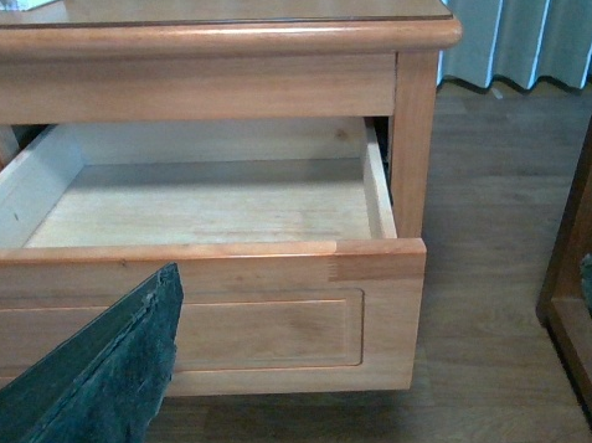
Prompt: You're trying to reach the drawer near (268,211). Move left or right?
Response: Left, judging by the image.

Prompt: How far is the drawer near (268,211) in front of your fingers, counting only the gripper's forward direction? Answer in m.
Response: 0.341 m or so.

